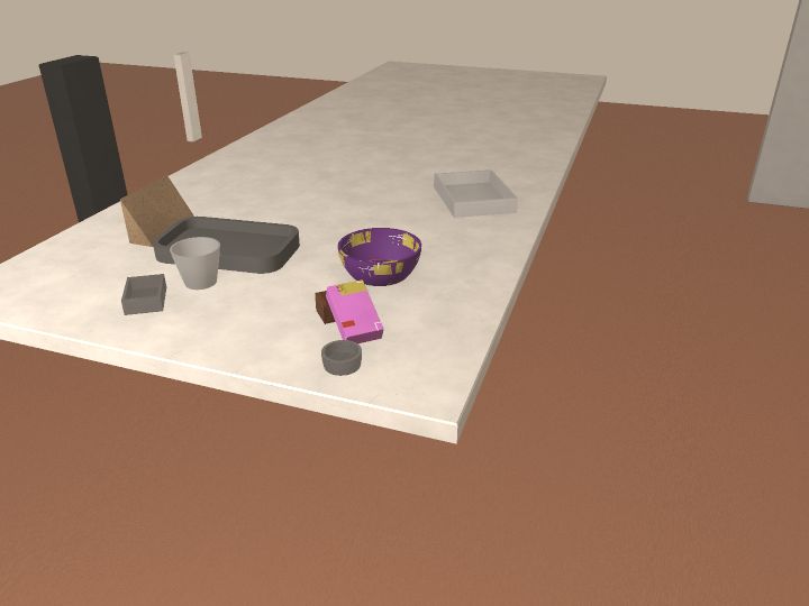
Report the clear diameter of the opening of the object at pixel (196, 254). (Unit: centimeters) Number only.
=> 7
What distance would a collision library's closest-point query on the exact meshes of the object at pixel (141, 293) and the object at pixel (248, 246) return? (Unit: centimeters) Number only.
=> 7
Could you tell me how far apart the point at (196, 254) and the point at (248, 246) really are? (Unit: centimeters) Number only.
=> 11
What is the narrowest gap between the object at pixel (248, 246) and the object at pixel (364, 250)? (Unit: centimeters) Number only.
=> 9
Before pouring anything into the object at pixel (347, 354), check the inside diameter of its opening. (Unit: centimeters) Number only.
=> 4
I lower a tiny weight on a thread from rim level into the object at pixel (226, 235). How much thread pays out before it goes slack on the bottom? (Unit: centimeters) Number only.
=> 2
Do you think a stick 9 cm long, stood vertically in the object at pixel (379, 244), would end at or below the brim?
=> no
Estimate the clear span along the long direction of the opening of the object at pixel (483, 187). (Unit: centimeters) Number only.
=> 15
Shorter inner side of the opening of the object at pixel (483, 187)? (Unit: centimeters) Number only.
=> 11
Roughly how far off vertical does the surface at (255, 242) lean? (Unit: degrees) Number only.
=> 90
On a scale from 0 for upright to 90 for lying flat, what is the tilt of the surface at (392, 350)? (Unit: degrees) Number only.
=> 90
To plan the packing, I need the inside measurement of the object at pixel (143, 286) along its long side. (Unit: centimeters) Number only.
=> 6
